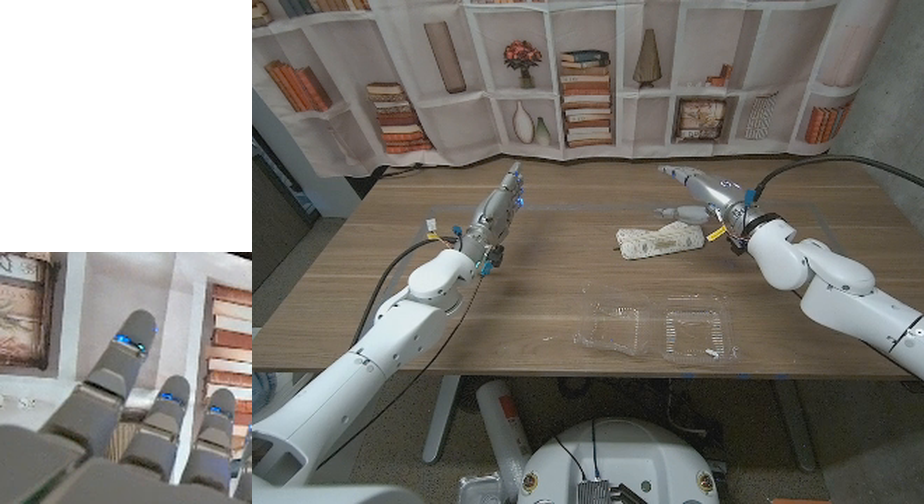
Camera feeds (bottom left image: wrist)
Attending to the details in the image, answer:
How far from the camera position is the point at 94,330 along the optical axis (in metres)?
0.502

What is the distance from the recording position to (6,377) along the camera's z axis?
49.9cm

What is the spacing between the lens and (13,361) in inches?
19.59

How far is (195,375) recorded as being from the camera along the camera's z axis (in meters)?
0.525

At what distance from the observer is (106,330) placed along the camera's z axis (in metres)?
0.503

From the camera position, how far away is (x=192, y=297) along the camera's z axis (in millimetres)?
509

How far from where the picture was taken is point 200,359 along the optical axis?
526mm

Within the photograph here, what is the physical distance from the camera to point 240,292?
1.709 feet

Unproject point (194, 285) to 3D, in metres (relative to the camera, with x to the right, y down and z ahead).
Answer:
(0.089, -0.112, 0.508)

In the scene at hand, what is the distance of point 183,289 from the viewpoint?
50.4cm
